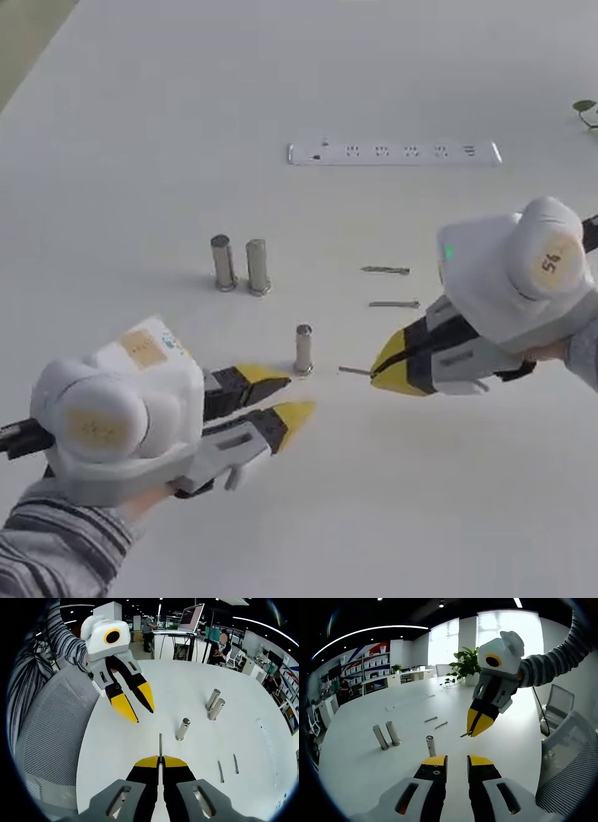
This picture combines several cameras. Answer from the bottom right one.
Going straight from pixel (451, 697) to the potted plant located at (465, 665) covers 0.373 meters.
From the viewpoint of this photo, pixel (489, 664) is 0.145 meters away.
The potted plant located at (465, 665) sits 0.744 meters from the camera.
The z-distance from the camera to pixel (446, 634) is 2.826 meters.
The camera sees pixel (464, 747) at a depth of 0.230 meters.
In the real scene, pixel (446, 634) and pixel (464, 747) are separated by 3.923 meters, point to point.
